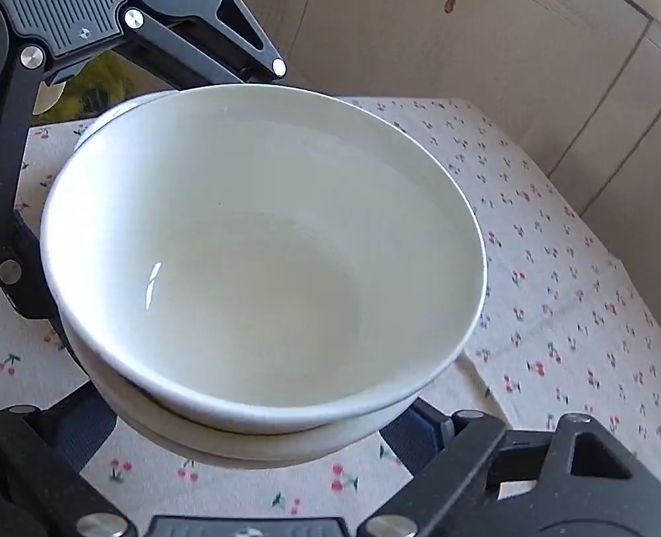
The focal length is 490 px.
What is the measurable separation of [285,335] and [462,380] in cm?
20.0

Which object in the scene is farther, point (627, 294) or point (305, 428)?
point (627, 294)

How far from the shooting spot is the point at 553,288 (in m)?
0.406

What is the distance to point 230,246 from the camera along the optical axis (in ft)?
0.488

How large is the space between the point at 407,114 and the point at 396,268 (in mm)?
412

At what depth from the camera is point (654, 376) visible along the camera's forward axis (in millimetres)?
391

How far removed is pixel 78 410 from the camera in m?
0.101

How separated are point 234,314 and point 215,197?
0.123 feet

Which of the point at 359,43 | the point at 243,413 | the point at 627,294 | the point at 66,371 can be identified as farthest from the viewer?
the point at 359,43

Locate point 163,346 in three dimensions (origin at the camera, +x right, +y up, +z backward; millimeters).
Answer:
(-44, -21, -124)

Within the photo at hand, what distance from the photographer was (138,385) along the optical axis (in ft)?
0.279

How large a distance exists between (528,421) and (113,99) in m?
1.158

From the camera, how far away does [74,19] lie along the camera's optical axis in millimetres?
125

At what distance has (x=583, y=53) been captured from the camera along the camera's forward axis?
0.647m

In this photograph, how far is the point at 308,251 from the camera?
151 mm

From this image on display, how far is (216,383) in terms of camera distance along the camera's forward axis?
0.407ft

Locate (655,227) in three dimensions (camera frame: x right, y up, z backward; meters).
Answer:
(0.503, 0.061, -0.630)

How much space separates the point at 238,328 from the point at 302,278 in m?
0.025

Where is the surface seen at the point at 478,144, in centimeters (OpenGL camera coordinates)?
(16.8, 13.6, -52.0)

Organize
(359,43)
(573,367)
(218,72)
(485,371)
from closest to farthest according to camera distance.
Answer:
(218,72) → (485,371) → (573,367) → (359,43)

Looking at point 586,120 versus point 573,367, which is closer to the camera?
point 573,367

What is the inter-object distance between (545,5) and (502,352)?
63.4 cm
